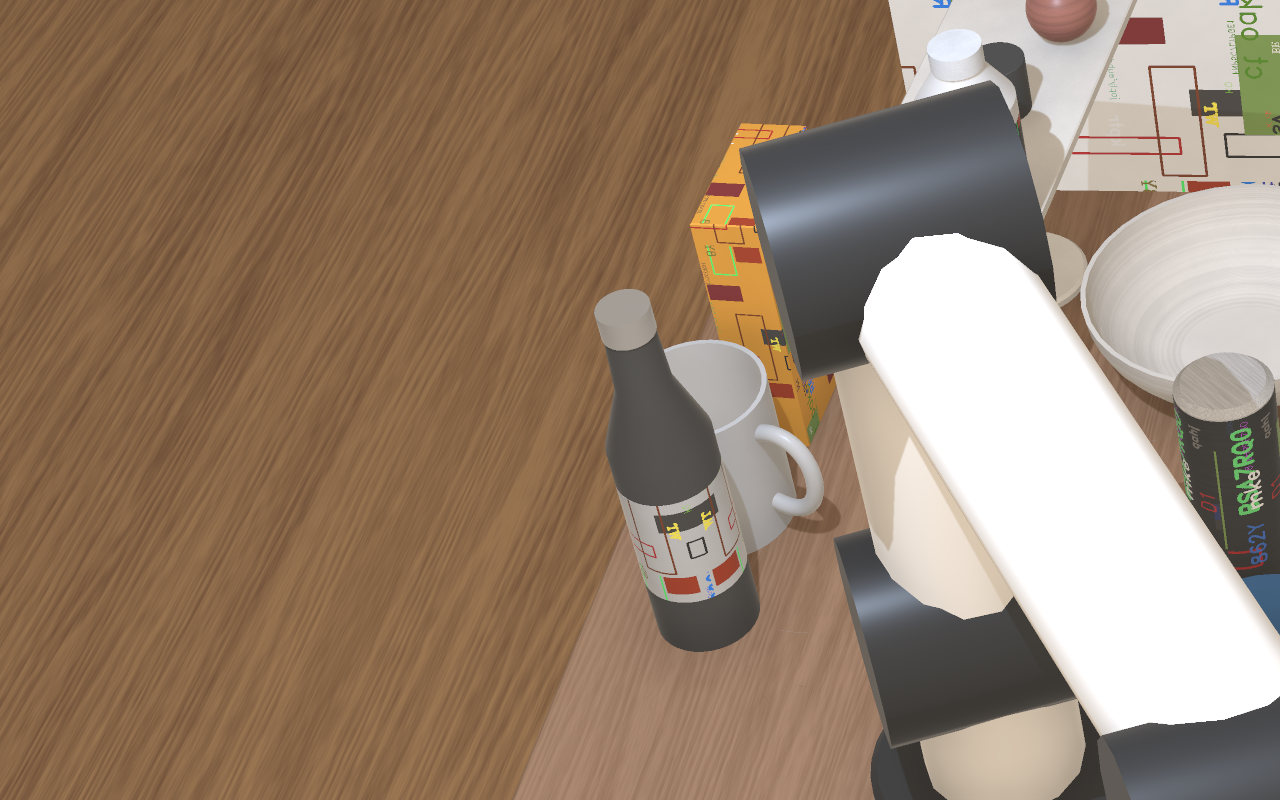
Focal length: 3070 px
- I'm wondering whether the bottle at 673,487 is less wide than 0.099 m.
- yes
- I want to know how far the can at 1232,455 is from the camera. Report lengths in m.
- 1.61 m
